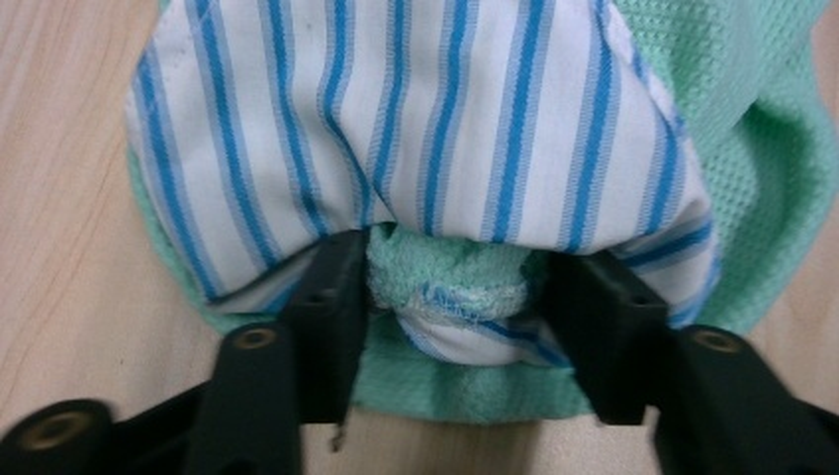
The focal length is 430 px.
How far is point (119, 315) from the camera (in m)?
0.11
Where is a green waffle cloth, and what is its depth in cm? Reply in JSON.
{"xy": [723, 46], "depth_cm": 8.0}
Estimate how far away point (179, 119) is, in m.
0.08
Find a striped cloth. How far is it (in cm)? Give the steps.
Location: (452, 117)
Opposite edges: (141, 163), (697, 163)
Size in the image = 697 - 141 = 556 px
True size ~ 10.3 cm
Depth = focal length * true size / size in the image = 430 * 10.3 / 556 = 8.0 cm
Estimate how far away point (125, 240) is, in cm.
11.5
